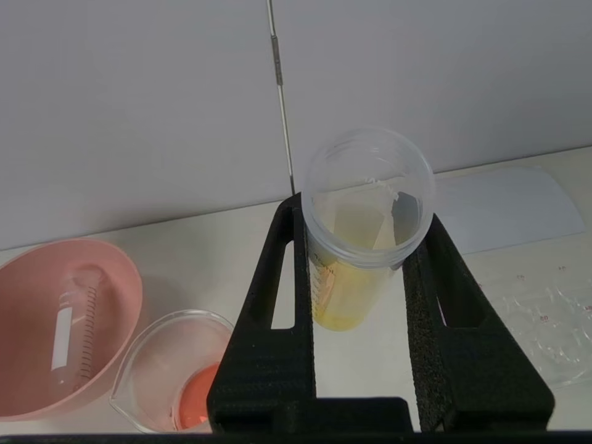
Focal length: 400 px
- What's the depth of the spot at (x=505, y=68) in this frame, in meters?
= 0.378
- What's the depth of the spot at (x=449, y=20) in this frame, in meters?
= 0.331
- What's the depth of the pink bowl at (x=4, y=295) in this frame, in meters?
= 0.362
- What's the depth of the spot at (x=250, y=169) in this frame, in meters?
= 0.431
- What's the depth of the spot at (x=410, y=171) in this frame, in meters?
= 0.105
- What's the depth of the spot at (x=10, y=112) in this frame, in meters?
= 0.335
